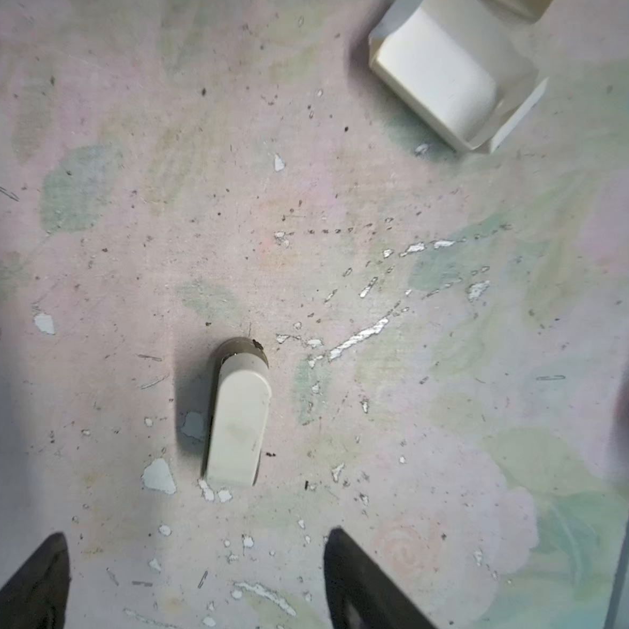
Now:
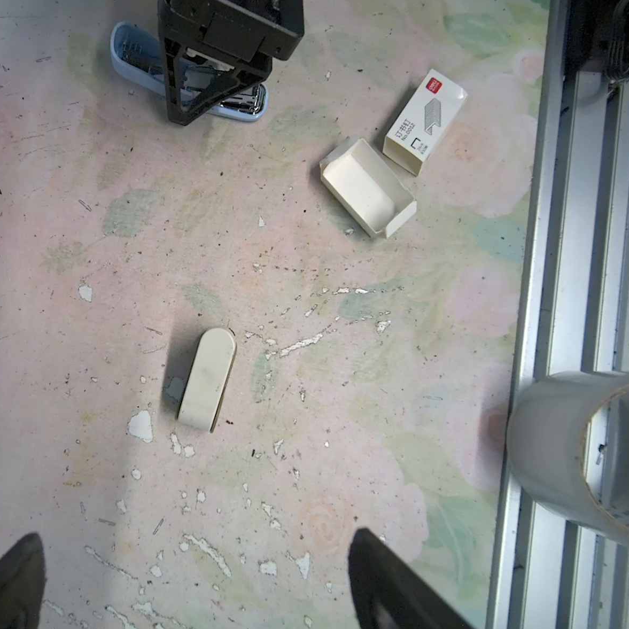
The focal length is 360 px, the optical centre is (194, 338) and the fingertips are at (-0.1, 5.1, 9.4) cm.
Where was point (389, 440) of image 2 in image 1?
[487, 442]
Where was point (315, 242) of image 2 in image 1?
[366, 179]
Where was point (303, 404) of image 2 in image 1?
[367, 416]
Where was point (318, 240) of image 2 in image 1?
[372, 174]
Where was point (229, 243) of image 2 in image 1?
[234, 208]
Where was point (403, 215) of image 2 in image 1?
[521, 112]
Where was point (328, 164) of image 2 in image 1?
[385, 38]
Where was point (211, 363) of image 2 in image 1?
[241, 417]
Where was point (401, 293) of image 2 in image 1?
[506, 235]
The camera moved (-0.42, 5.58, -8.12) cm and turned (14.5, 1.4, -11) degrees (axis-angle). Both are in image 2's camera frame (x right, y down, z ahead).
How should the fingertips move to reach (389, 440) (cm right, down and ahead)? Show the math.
In image 1: (487, 442)
Lens distortion: small
With the camera's turn undone = (487, 442) rotated by (-14.5, -1.4, 11) degrees = (474, 610)
Shift in y = 610 - 440 = 170 px
Pixels from centre = 610 - 338 = 272 px
Depth = (focal length * move down - pixels from centre * move ahead) / shift = (360 * 5.58 - 272 * (-8.12)) / 170 = (2008.8 - (-2208.64)) / 170 = 4217.44 / 170 = 24.8 cm
Right of the camera ~ 13.5 cm
Down from the camera ~ 6.5 cm
Offset = (right, down, depth) - fingertips = (13.5, 6.5, 24.8) - (-0.1, 5.1, 9.4) = (13.6, 1.4, 15.4) cm
Would the fingertips close on that exact spot? no
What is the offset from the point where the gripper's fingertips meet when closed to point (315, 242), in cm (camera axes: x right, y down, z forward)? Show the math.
In image 1: (366, 179)
Lens distortion: small
With the camera's turn undone = (366, 179) rotated by (-14.5, -1.4, 11) degrees = (362, 311)
Shift in y = 311 - 242 = 69 px
Pixels from centre = 311 - 338 = -27 px
Depth = (focal length * move down - pixels from centre * move ahead) / shift = (360 * 5.58 - (-27) * (-8.12)) / 69 = (2008.8 - 219.24) / 69 = 1789.56 / 69 = 25.9 cm
Right of the camera ~ 8.7 cm
Down from the camera ~ -6.5 cm
Offset = (right, down, depth) - fingertips = (8.7, -6.5, 25.9) - (-0.1, 5.1, 9.4) = (8.8, -11.6, 16.5) cm
Would the fingertips close on that exact spot? no
